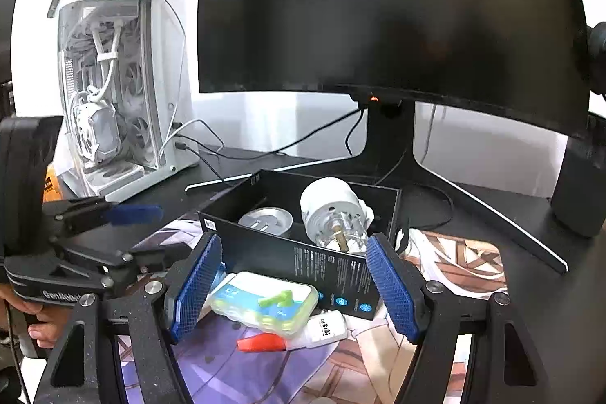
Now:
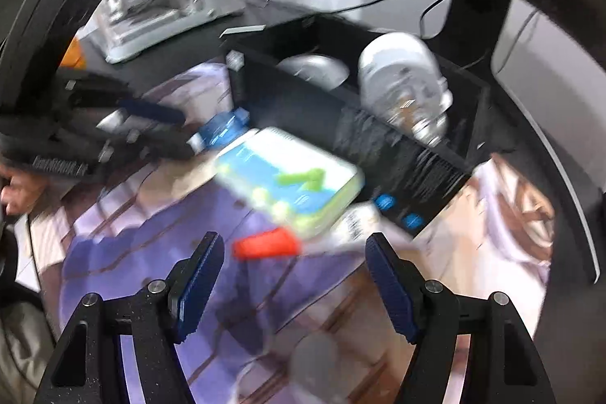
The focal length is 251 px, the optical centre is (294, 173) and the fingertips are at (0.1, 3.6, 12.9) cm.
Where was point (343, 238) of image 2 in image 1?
[316, 335]
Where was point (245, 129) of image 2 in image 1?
[225, 274]
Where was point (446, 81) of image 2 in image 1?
[364, 202]
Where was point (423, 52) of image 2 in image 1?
[343, 189]
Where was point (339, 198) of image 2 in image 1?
[306, 305]
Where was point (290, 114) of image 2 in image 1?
[256, 258]
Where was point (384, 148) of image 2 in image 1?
[328, 266]
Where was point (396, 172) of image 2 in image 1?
[341, 280]
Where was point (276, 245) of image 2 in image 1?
[270, 347]
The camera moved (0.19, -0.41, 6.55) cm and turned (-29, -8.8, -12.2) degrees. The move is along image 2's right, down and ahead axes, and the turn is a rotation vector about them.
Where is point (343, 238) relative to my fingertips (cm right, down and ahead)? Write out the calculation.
In image 1: (316, 335)
Lens distortion: too large to triangulate
Estimated depth ≈ 13.1 cm
Right of the camera = (x - centre x) * depth / focal length = (343 - 294) * 13.1 / 251 = 2.6 cm
Down from the camera = (y - centre y) * depth / focal length = (238 - 173) * 13.1 / 251 = 3.4 cm
Offset = (right, down, depth) - fingertips = (2.6, 3.4, 13.1) - (0.1, 3.6, 12.9) = (2.5, -0.2, 0.2) cm
Between the fingers? maybe
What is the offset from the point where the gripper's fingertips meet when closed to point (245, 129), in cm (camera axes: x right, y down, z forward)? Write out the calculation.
In image 1: (225, 274)
Lens distortion: too large to triangulate
Estimated depth ≈ 19.6 cm
Right of the camera = (x - centre x) * depth / focal length = (245 - 294) * 19.6 / 251 = -3.8 cm
Down from the camera = (y - centre y) * depth / focal length = (129 - 173) * 19.6 / 251 = -3.4 cm
Offset = (right, down, depth) - fingertips = (-3.8, -3.4, 19.6) - (0.1, 3.6, 12.9) = (-3.9, -7.0, 6.7) cm
Between the fingers? no
